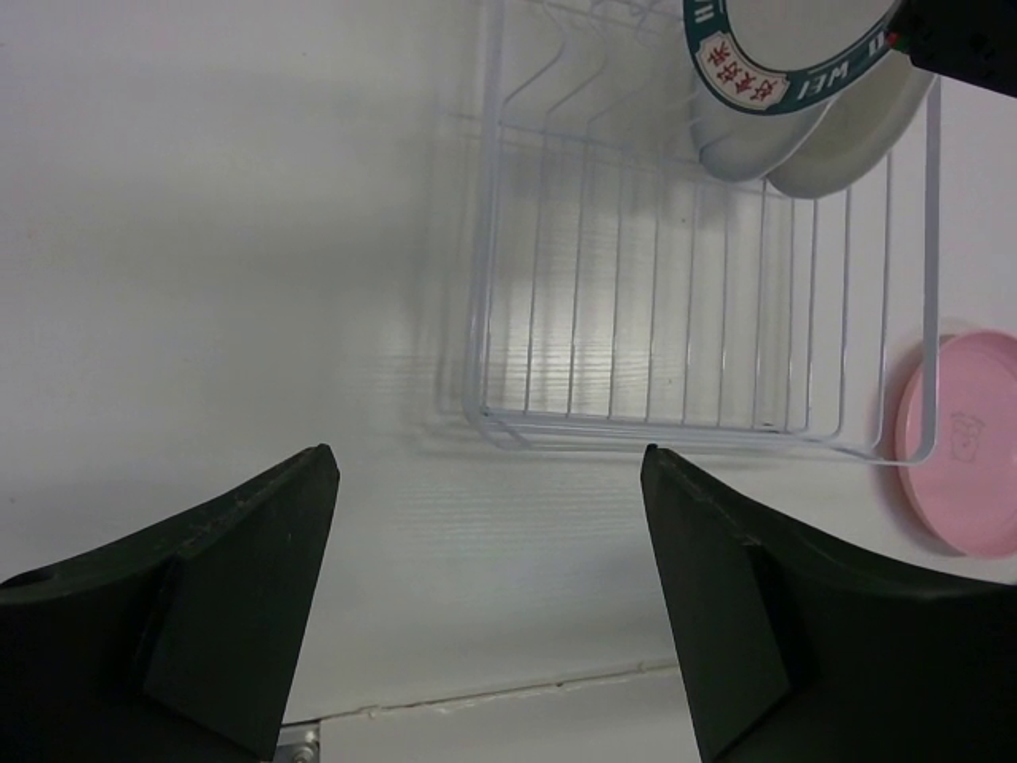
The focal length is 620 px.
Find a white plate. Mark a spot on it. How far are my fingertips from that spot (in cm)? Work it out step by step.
Where the fingertips would meet: at (486, 460), depth ≈ 14.9 cm
White plate: at (771, 56), depth ≈ 32.7 cm
Forward = object depth - fingertip depth = 32.7 - 14.9 = 17.8 cm
Right of the fingertips ≈ 14.3 cm
Down from the fingertips ≈ -19.1 cm
Total distance = sqrt(forward^2 + right^2 + down^2) = sqrt(17.8^2 + 14.3^2 + (-19.1)^2) = 29.8 cm
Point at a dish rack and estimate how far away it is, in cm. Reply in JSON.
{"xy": [658, 302], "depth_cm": 47.0}
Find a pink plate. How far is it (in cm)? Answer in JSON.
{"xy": [962, 491], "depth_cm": 55.1}
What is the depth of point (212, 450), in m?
0.373
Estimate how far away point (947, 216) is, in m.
0.561
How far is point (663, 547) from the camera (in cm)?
13.0
